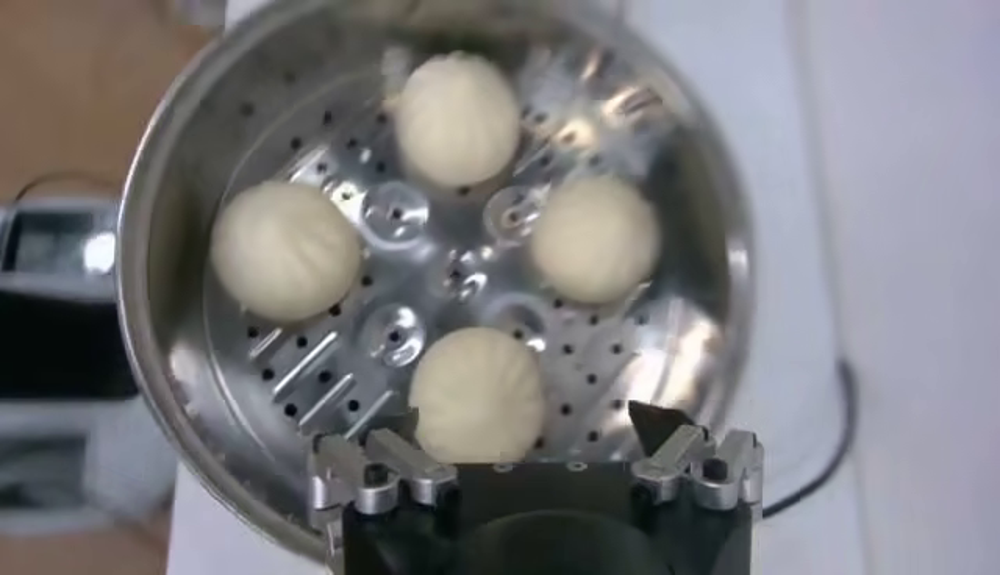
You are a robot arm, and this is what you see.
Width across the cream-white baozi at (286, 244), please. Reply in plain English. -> About 6.9 cm.
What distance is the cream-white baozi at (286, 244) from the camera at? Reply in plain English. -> It's 25.4 cm away.
